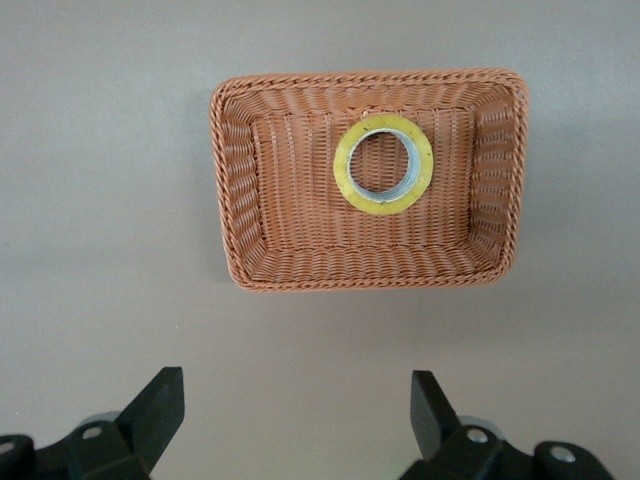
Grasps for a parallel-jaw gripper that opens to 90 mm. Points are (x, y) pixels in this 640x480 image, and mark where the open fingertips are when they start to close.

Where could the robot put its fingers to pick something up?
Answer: [[389, 145], [406, 111]]

